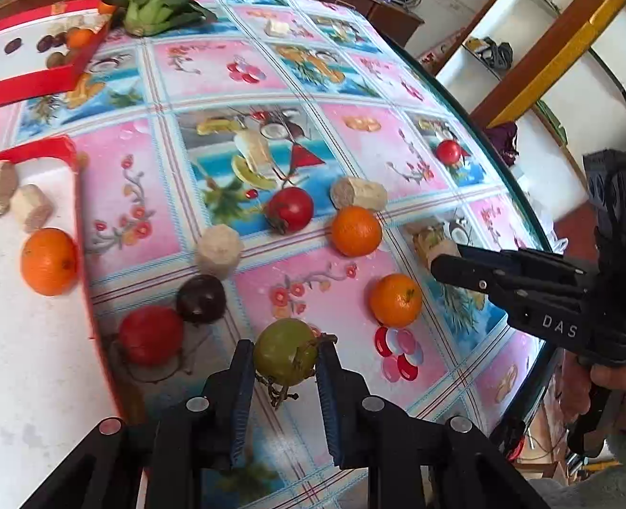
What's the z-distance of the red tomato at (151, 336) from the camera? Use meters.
0.114 m
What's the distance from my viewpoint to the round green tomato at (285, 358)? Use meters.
0.105 m
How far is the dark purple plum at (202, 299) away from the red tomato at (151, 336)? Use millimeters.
31 mm
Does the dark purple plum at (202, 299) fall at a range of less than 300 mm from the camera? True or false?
True
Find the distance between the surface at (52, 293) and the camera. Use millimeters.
105 mm
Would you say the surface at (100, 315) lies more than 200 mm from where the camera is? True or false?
False
